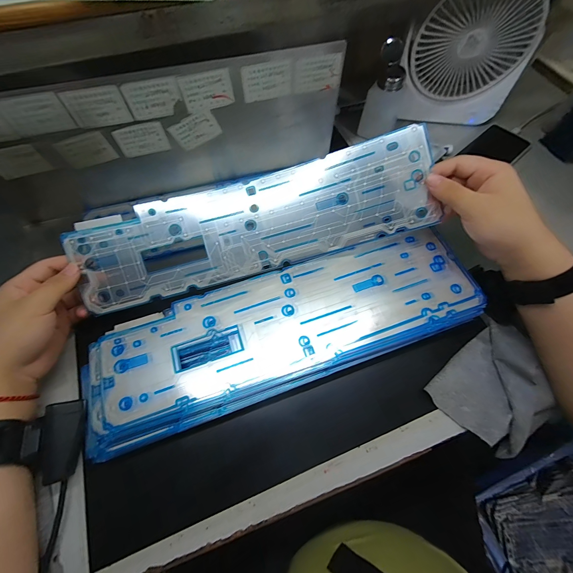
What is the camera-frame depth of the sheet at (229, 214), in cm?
31.8
